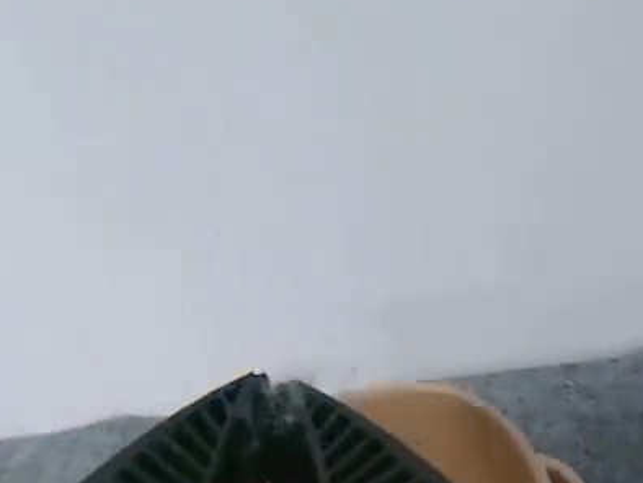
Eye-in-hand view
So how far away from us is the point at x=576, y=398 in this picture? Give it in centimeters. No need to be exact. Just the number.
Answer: 37
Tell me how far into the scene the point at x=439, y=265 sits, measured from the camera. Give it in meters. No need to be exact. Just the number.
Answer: 0.35
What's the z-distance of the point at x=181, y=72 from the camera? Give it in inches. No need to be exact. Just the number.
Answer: 12
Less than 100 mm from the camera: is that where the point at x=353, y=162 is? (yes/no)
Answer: no
